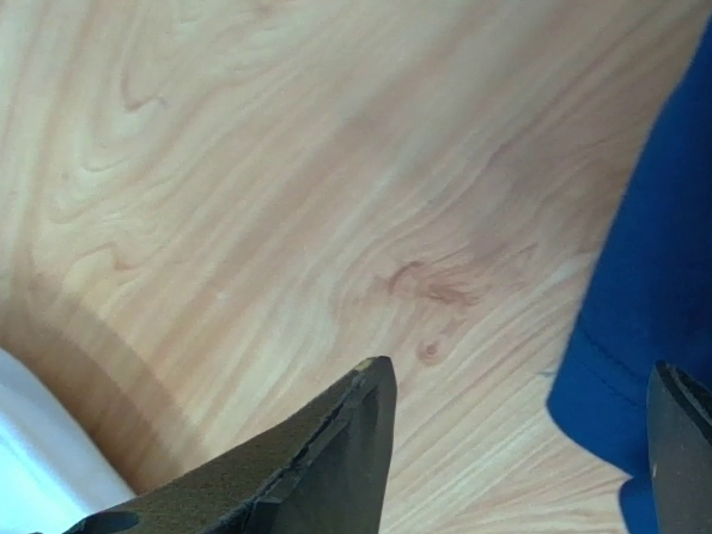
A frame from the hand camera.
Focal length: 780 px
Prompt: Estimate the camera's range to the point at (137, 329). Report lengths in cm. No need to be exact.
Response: Close to 28 centimeters.

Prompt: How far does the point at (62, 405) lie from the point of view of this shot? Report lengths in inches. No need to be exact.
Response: Looks like 13 inches.

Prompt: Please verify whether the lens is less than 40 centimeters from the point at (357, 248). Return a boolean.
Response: True

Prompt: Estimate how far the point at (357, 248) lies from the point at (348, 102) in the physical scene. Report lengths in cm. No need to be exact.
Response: It's about 4 centimeters.

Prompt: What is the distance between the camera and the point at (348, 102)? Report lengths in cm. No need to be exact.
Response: Estimated at 19 centimeters.

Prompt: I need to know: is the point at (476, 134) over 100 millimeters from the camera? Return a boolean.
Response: True

